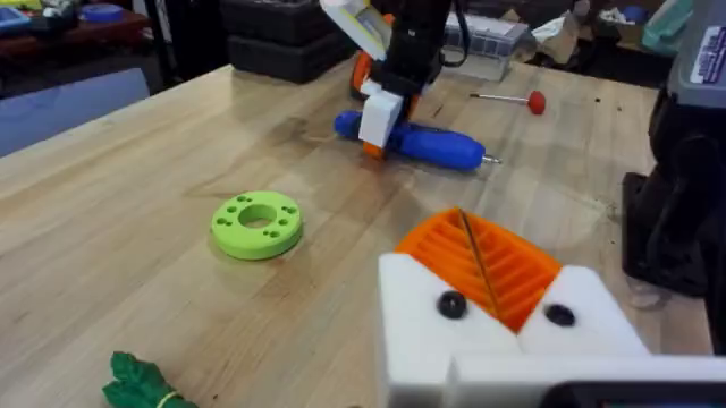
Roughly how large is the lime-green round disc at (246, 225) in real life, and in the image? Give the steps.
True size ≈ 8.7 cm
Edge pixels: (211, 225), (302, 225)
Size in the image = 302 - 211 = 91 px
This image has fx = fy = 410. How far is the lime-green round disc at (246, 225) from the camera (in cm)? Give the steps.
Depth = focal length × true size / size in the image = 410 × 8.7 / 91 = 39.2 cm
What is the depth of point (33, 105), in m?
1.286
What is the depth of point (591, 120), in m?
0.677
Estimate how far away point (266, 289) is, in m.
0.365
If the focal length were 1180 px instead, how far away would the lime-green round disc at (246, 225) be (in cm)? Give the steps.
Depth = focal length × true size / size in the image = 1180 × 8.7 / 91 = 112.8 cm
